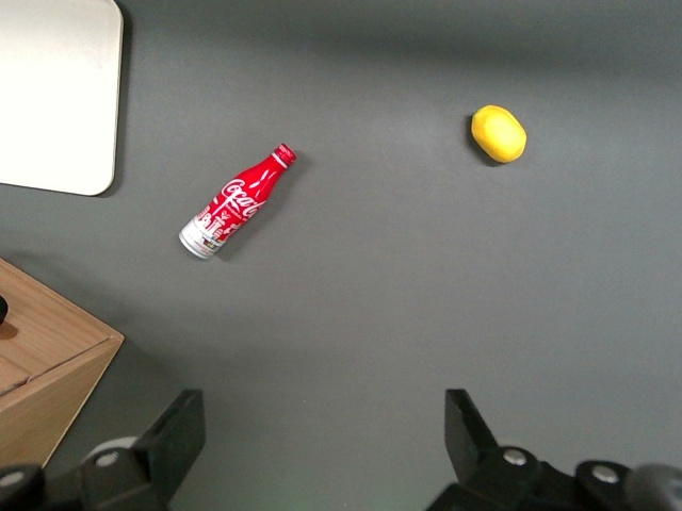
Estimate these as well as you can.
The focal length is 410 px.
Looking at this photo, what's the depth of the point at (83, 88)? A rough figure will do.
approximately 0.56 m

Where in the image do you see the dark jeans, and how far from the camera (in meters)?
no dark jeans visible

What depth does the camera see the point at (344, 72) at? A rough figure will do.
approximately 0.56 m

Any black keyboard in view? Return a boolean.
false

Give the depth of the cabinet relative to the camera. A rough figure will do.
approximately 0.47 m

